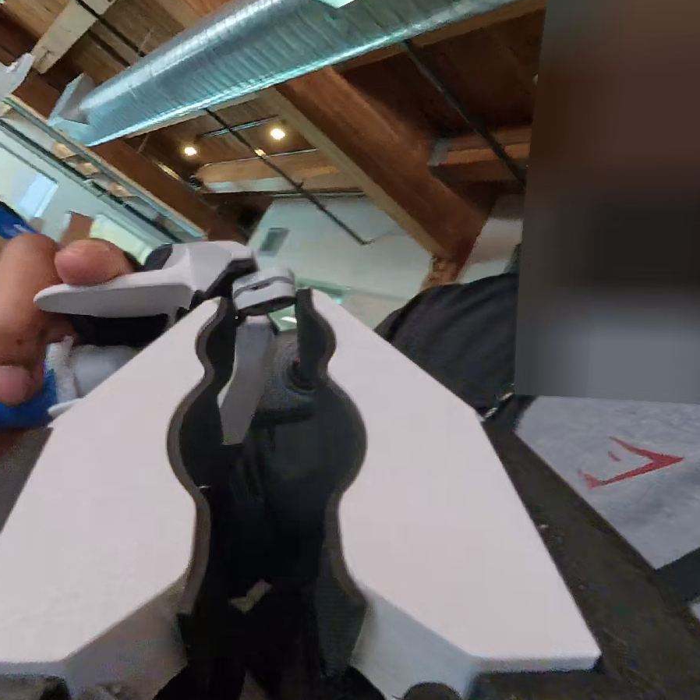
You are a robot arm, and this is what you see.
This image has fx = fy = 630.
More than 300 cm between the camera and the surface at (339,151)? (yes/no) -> yes
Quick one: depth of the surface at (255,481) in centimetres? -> ~46.2 cm
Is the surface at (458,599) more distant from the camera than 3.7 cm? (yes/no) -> yes
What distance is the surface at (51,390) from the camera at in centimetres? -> ~20.6 cm
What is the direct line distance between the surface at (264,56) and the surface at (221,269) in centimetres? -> ~337.0 cm
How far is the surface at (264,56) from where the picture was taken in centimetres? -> ~316.6 cm
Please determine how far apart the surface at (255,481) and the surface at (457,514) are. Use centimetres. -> ~39.8 cm
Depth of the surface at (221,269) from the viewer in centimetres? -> ~15.3 cm
